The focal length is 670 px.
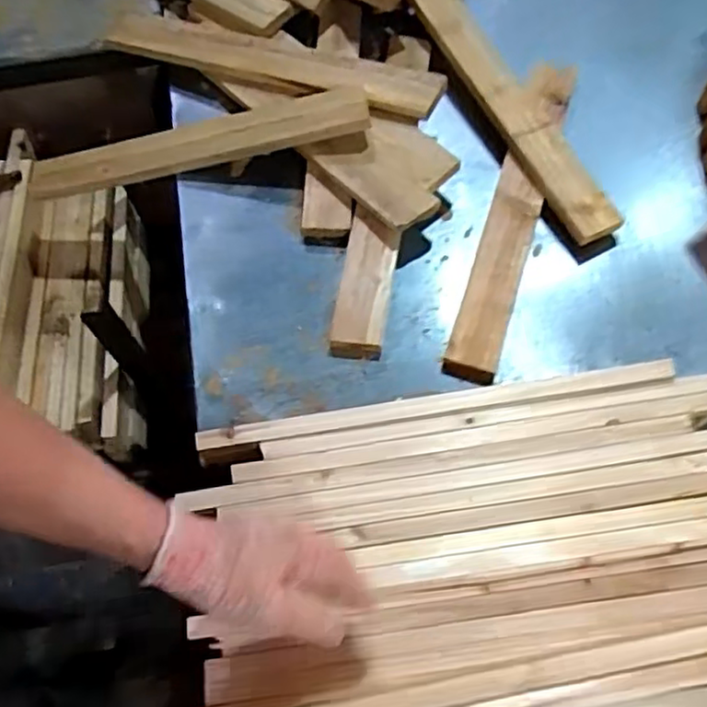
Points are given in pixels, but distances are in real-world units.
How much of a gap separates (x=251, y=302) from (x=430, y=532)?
33.5 cm

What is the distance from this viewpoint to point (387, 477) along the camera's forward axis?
2.086ft

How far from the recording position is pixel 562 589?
1.931 feet

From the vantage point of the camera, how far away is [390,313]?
766mm

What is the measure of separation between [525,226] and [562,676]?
487mm

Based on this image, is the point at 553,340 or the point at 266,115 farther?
the point at 266,115

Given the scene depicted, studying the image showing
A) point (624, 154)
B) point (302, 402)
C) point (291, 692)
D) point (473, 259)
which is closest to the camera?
point (291, 692)

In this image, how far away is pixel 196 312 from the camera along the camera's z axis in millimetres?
780

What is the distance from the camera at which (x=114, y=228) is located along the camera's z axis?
0.994 m

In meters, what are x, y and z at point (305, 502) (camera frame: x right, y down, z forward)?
(-0.045, 0.139, 0.626)

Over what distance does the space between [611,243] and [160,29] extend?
67.0 cm

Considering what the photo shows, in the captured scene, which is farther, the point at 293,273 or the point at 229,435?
the point at 293,273

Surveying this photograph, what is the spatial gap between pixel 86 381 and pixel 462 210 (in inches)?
21.04

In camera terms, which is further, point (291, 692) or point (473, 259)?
point (473, 259)

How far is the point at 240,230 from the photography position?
2.672ft

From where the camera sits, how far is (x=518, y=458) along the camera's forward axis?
0.635 metres

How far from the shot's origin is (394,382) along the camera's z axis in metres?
0.732

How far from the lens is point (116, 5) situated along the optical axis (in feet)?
3.378

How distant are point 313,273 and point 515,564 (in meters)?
0.393

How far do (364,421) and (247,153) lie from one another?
38.9 centimetres

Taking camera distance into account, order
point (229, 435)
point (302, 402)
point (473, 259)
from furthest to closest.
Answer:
point (473, 259), point (302, 402), point (229, 435)

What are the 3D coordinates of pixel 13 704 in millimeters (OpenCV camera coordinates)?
(-264, 272, 520)

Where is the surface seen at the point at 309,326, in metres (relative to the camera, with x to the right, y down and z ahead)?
(-0.049, -0.031, 0.755)
